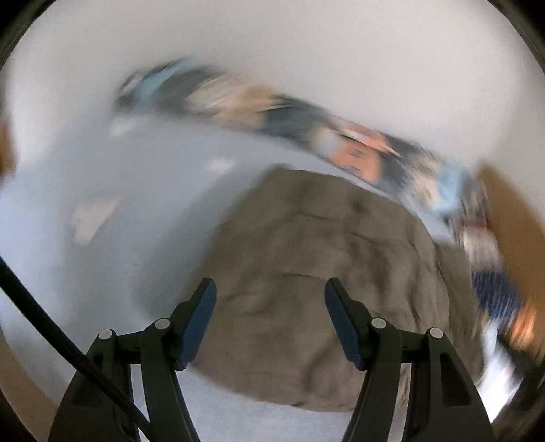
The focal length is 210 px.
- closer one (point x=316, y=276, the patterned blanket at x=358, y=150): point x=316, y=276
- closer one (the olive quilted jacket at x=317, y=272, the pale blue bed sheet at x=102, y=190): the olive quilted jacket
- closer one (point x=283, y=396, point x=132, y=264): point x=283, y=396
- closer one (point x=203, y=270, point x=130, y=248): point x=203, y=270
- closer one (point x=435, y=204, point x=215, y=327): point x=215, y=327
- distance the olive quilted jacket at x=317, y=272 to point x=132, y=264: 23.7 cm
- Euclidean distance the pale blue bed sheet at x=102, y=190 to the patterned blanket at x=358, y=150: 72.1 cm
